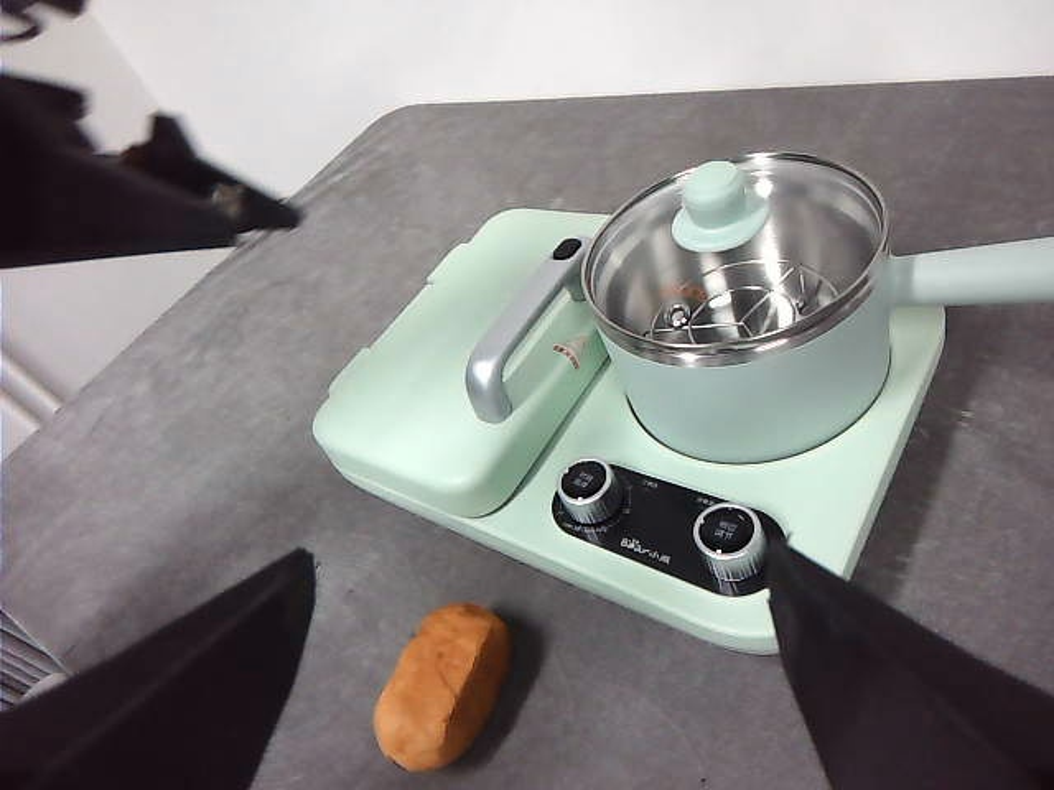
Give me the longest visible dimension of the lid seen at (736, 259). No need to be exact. 15 centimeters.
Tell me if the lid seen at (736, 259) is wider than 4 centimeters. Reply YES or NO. YES.
